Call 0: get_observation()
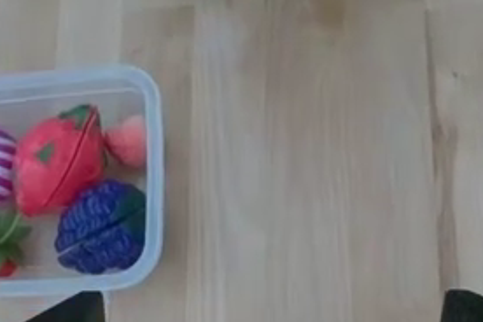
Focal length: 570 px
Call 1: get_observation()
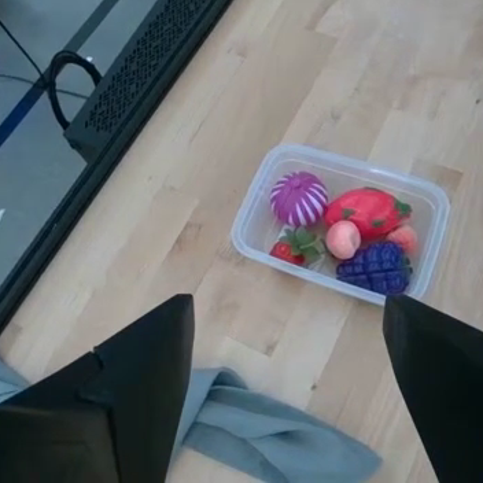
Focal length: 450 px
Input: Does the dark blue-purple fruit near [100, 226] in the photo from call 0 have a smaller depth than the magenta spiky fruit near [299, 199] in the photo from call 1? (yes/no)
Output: Yes.
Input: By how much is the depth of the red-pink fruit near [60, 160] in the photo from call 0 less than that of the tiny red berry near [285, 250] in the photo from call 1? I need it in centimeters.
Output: 9.5 cm.
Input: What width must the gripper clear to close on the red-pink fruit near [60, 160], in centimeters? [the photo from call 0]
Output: 5.2 cm.
